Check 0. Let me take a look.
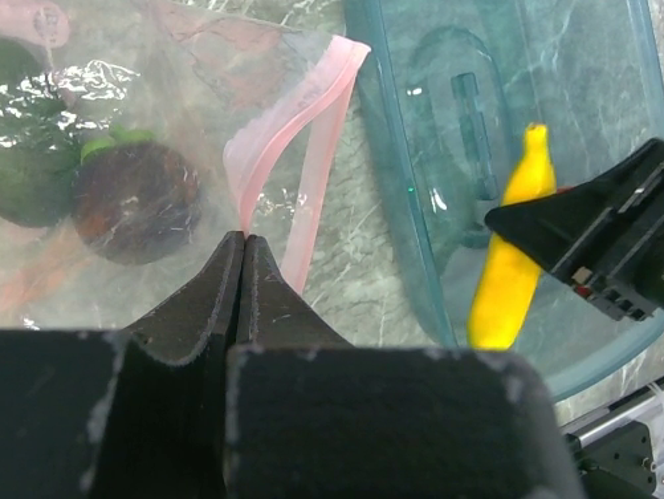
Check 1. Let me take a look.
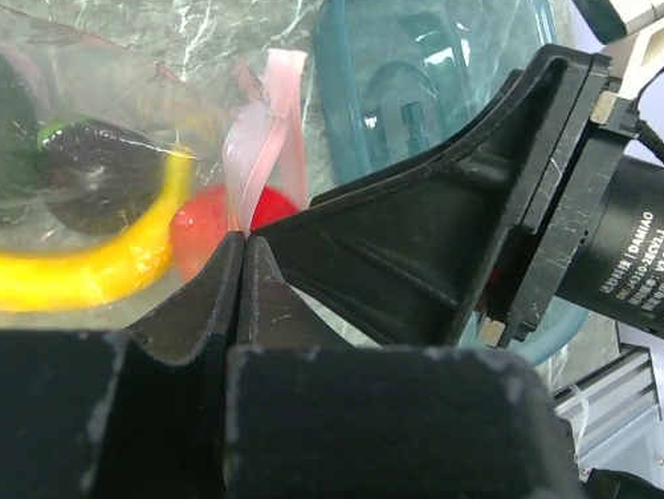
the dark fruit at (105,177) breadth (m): 0.07
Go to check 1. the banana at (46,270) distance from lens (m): 0.27
